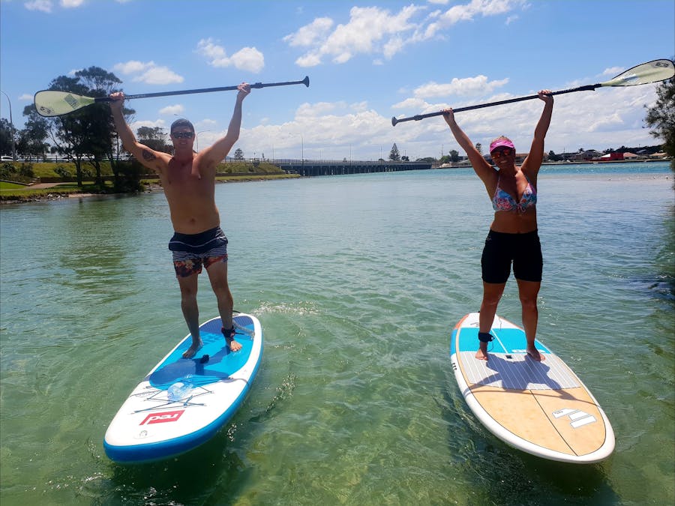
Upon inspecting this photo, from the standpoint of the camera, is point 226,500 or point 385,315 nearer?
point 226,500

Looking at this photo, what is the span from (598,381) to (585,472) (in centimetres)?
198

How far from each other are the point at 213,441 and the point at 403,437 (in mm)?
2036

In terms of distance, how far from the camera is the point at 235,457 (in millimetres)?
4168

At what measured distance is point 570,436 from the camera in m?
3.61

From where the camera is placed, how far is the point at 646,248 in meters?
14.1

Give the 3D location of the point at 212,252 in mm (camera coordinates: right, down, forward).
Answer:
(-1587, -10, 5227)

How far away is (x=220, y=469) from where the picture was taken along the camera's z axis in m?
4.00

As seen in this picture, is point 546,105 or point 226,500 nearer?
point 226,500

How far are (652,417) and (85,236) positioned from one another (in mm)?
21706

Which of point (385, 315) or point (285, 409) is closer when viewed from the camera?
point (285, 409)

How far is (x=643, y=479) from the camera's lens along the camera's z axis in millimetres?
3812

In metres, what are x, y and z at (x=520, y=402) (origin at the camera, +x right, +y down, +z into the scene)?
(1.85, 1.51, 4.16)

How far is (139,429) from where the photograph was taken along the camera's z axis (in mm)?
3693

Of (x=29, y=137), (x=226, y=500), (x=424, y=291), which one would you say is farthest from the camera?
(x=29, y=137)

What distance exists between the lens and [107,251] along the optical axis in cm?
1565

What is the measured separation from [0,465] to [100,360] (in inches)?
88.8

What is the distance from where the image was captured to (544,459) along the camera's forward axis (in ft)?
12.5

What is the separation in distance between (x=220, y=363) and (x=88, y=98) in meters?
4.90

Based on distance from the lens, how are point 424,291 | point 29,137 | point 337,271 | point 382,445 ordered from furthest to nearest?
point 29,137 > point 337,271 > point 424,291 > point 382,445

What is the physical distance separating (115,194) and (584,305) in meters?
59.3

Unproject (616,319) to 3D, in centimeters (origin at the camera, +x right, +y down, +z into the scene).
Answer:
(511, 122, 754)

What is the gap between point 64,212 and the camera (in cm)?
3136
